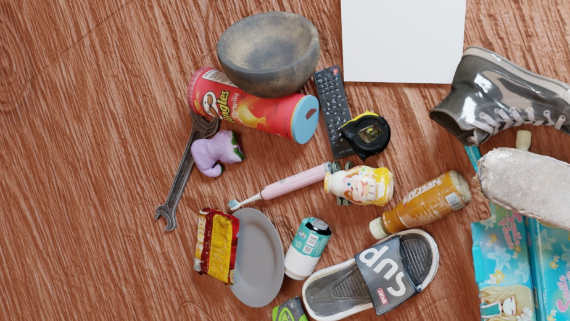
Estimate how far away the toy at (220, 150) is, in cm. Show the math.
Endpoints: (194, 162), (239, 145)
True span: about 8.7 cm
Span in pixels = sqrt((239 - 194)^2 + (162 - 145)^2) = 48 px
Focal length: about 570 px
Distance = focal length * true span / span in pixels = 570 * 8.7 / 48 = 103.3 cm
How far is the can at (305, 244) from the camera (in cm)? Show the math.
Endpoints: (320, 219), (291, 278)
True span: about 11.2 cm
Span in pixels = sqrt((320 - 291)^2 + (278 - 219)^2) = 66 px
Distance = focal length * true span / span in pixels = 570 * 11.2 / 66 = 96.7 cm
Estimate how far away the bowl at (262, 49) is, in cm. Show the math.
Endpoints: (217, 54), (320, 54)
True span: about 16.6 cm
Span in pixels = 320 - 217 = 103 px
Distance = focal length * true span / span in pixels = 570 * 16.6 / 103 = 91.9 cm
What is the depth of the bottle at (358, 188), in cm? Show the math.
Endpoints: (324, 183), (393, 187)
True span: about 11.2 cm
Span in pixels = sqrt((393 - 324)^2 + (187 - 183)^2) = 69 px
Distance = focal length * true span / span in pixels = 570 * 11.2 / 69 = 92.5 cm
